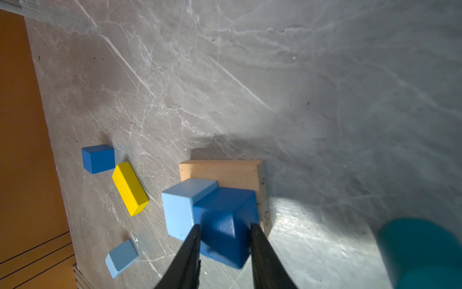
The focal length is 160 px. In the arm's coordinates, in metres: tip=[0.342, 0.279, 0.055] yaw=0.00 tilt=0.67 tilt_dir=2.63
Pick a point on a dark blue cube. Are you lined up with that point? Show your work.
Dark blue cube: pixel (225, 207)
Spot straight below the gripper: (224, 232)
Gap right in the picture ~ 0.001 m
Gap up in the picture ~ 0.016 m
Picture right, in the arm's axes = (cos(yaw), sin(yaw)) = (cos(0.00), sin(0.00)) = (1.000, 0.000)
Picture up, in the arm's axes = (-sin(yaw), cos(yaw)) = (0.000, 1.000)
Move = gap right * picture right + gap up * picture up = 0.001 * (1.000, 0.000) + 0.016 * (0.000, 1.000) = (0.001, 0.016) m
Target = tip + move = (0.342, 0.279) + (0.001, 0.016) = (0.343, 0.295) m
Distance to move = sqrt(0.001**2 + 0.016**2) = 0.016 m
Lined up (within 0.02 m)? 0.016 < 0.02, so yes
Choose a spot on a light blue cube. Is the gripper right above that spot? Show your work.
Light blue cube: pixel (180, 212)
Spot straight below the gripper: (224, 232)
Gap right in the picture ~ -0.031 m
Gap up in the picture ~ 0.005 m
Picture right, in the arm's axes = (cos(yaw), sin(yaw)) = (cos(0.00), sin(0.00)) = (1.000, 0.000)
Picture up, in the arm's axes = (-sin(yaw), cos(yaw)) = (0.000, 1.000)
Move = gap right * picture right + gap up * picture up = -0.031 * (1.000, 0.000) + 0.005 * (0.000, 1.000) = (-0.031, 0.005) m
Target = tip + move = (0.342, 0.279) + (-0.031, 0.005) = (0.311, 0.284) m
Distance to move = sqrt((-0.031)**2 + 0.005**2) = 0.031 m
Lined up (within 0.02 m)? 0.031 >= 0.02, so no
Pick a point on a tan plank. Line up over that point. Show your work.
Tan plank: pixel (225, 172)
Spot straight below the gripper: (224, 232)
Gap right in the picture ~ -0.015 m
Gap up in the picture ~ 0.025 m
Picture right, in the arm's axes = (cos(yaw), sin(yaw)) = (cos(0.00), sin(0.00)) = (1.000, 0.000)
Picture up, in the arm's axes = (-sin(yaw), cos(yaw)) = (0.000, 1.000)
Move = gap right * picture right + gap up * picture up = -0.015 * (1.000, 0.000) + 0.025 * (0.000, 1.000) = (-0.015, 0.025) m
Target = tip + move = (0.342, 0.279) + (-0.015, 0.025) = (0.327, 0.304) m
Distance to move = sqrt((-0.015)**2 + 0.025**2) = 0.029 m
Already lined up (within 0.02 m)? 0.029 >= 0.02, so no
